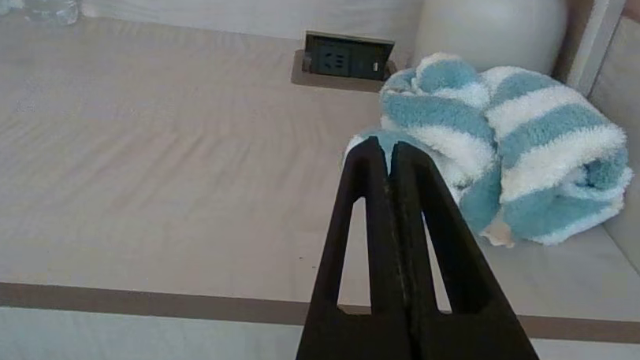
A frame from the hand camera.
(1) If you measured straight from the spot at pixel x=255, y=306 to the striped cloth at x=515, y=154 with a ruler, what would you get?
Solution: 20.3 centimetres
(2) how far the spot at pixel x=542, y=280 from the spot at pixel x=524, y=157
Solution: 9.2 centimetres
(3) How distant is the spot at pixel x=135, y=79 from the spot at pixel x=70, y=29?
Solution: 19.6 centimetres
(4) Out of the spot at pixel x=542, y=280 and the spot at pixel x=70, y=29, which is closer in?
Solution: The spot at pixel x=542, y=280
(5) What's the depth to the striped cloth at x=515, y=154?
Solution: 34.5 centimetres
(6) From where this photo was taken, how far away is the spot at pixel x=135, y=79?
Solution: 59.4 centimetres
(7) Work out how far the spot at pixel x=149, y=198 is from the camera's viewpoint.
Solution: 40.4 centimetres
